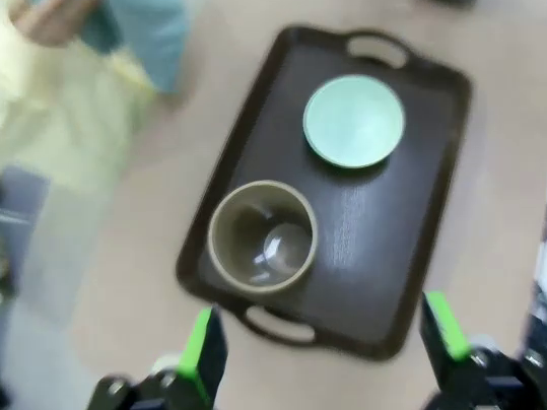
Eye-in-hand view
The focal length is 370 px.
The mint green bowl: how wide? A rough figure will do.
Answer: 12 cm
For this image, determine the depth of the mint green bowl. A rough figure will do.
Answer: 44 cm
